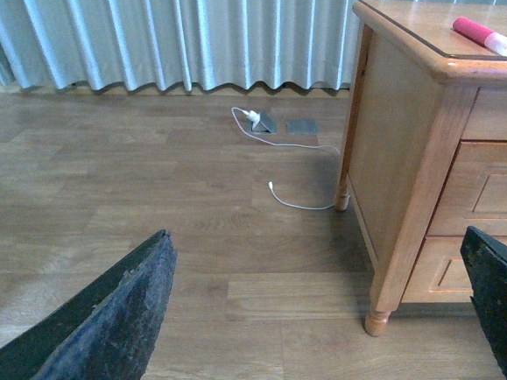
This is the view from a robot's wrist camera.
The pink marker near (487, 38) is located 379 millimeters from the end effector's fingertips.
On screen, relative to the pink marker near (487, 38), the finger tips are lower.
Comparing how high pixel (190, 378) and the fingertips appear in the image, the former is lower.
